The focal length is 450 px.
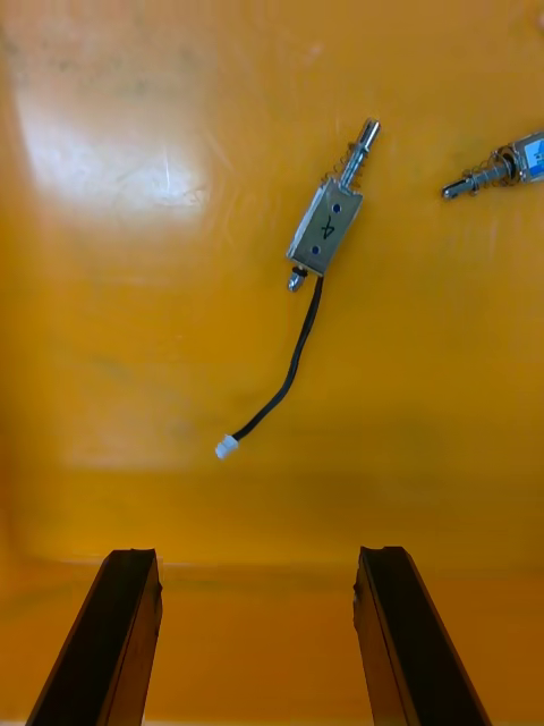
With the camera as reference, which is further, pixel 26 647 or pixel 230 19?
pixel 26 647

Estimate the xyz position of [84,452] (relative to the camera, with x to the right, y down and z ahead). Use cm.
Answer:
(-7.6, 4.3, 19.2)

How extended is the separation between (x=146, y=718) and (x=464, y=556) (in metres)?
0.152

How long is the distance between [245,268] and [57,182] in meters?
0.074

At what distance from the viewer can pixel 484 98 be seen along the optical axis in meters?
0.152

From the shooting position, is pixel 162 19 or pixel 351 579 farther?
pixel 351 579

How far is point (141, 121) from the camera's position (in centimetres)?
15.3

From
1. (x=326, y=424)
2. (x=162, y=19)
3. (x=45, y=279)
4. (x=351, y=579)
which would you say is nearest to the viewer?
(x=162, y=19)

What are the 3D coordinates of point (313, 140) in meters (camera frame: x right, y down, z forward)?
(0.018, -0.074, 0.155)

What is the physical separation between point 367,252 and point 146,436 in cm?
11.7

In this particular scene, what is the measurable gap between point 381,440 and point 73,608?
0.493 ft

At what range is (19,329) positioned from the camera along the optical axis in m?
0.175

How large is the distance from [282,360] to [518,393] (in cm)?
10.1

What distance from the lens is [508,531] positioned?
0.684 feet

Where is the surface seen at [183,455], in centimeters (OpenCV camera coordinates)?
(-3.4, 4.5, 19.3)

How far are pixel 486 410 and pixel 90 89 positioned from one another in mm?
195

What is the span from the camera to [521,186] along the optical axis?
0.527ft

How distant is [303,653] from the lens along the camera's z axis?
0.576 feet

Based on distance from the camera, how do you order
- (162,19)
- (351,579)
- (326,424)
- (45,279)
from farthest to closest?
1. (351,579)
2. (326,424)
3. (45,279)
4. (162,19)

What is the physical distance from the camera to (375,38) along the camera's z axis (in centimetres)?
14.6

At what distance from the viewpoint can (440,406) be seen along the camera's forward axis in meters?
0.188

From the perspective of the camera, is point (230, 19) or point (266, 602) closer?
point (230, 19)

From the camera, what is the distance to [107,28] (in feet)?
0.472
